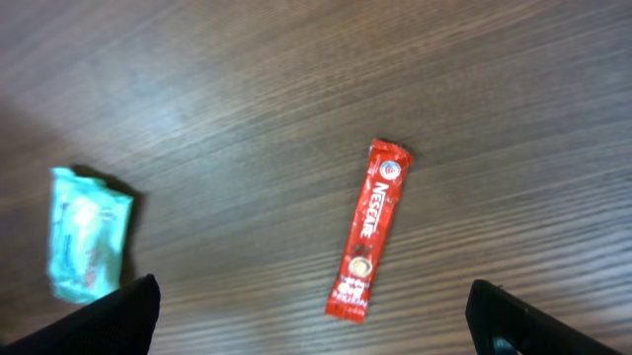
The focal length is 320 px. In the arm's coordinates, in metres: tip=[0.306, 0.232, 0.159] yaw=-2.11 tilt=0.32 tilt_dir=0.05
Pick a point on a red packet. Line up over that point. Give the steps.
Red packet: pixel (389, 158)
Where the gripper would land: (351, 185)
Offset right in the image ≈ 0.028 m
Offset up in the image ≈ 0.025 m
Image right, in the arm's axes = (cos(yaw), sin(yaw)) = (cos(-2.11), sin(-2.11)) = (-0.513, -0.858)
Image up, in the arm's axes = (-sin(yaw), cos(yaw)) = (0.858, -0.513)
Move = offset right × image right + offset up × image up = 0.028 × (-0.513, -0.858) + 0.025 × (0.858, -0.513) = (0.007, -0.037) m
Target = tip + move = (0.306, 0.232) + (0.007, -0.037) = (0.313, 0.195) m
Length of the move = √(0.007² + (-0.037)²) = 0.038 m
Lined up before moving (within 0.02 m)? 0.038 ≥ 0.02, so no
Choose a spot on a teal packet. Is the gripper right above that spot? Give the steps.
Teal packet: pixel (91, 207)
Where the gripper would land: (351, 185)
Offset right in the image ≈ -0.229 m
Offset up in the image ≈ -0.025 m
Image right, in the arm's axes = (cos(yaw), sin(yaw)) = (cos(-2.11), sin(-2.11)) = (-0.513, -0.858)
Image up, in the arm's axes = (-sin(yaw), cos(yaw)) = (0.858, -0.513)
Move = offset right × image right + offset up × image up = -0.229 × (-0.513, -0.858) + (-0.025) × (0.858, -0.513) = (0.096, 0.209) m
Target = tip + move = (0.306, 0.232) + (0.096, 0.209) = (0.402, 0.441) m
Length of the move = √(0.096² + 0.209²) = 0.230 m
Lined up (within 0.02 m)? 0.230 ≥ 0.02, so no
